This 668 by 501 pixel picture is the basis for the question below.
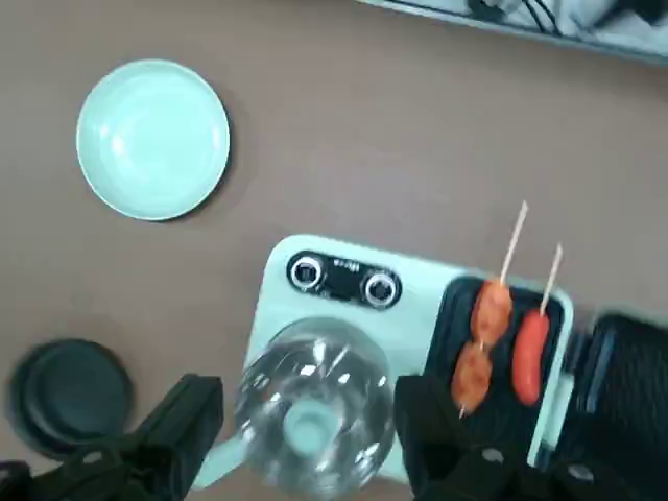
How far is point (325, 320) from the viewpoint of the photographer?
1.501 feet

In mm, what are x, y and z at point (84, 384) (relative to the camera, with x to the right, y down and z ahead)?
(-344, 177, 544)

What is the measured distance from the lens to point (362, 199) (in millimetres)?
516

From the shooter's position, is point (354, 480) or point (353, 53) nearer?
point (354, 480)

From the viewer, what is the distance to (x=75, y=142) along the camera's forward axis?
21.03 inches

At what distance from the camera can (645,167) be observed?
19.37 inches

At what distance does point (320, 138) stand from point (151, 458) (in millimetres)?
464

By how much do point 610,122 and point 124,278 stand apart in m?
0.652

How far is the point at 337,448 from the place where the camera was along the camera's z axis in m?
0.367

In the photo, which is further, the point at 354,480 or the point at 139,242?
the point at 139,242

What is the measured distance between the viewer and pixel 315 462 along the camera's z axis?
36.6 cm

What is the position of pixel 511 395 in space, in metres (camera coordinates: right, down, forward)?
(0.200, 0.161, 0.460)

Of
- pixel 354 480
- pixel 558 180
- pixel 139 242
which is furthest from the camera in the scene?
pixel 139 242

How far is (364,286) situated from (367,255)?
0.118ft

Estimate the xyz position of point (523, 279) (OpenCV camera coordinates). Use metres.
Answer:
(0.235, 0.031, 0.507)

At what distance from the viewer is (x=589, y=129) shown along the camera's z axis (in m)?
0.494

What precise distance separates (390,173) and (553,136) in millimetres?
206

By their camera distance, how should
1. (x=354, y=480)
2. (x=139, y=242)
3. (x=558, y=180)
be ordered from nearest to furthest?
(x=354, y=480) < (x=558, y=180) < (x=139, y=242)

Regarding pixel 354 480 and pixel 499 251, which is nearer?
pixel 354 480

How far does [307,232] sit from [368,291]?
119 millimetres

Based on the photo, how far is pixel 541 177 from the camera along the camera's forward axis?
1.643ft

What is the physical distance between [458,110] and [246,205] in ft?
0.966

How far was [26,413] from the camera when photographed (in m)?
0.542
